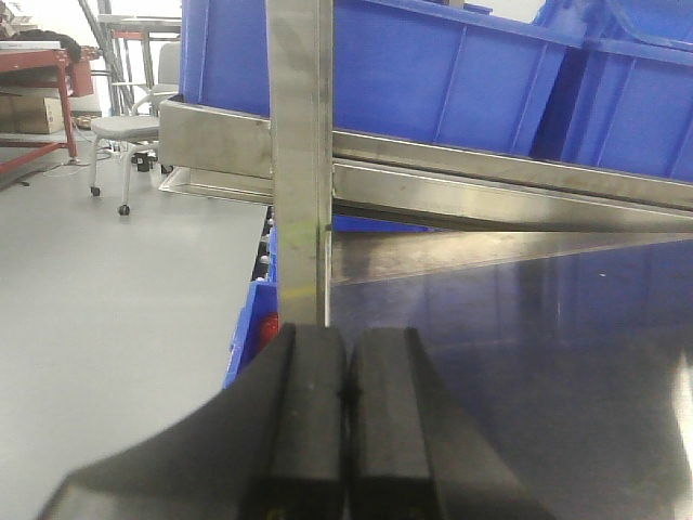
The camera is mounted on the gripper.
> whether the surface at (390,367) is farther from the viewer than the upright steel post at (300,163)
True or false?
false
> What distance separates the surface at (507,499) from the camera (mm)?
64
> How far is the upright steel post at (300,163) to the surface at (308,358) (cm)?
46.8
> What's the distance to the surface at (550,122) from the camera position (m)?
0.725
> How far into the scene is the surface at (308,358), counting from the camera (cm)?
10.3
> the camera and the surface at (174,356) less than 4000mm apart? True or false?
true
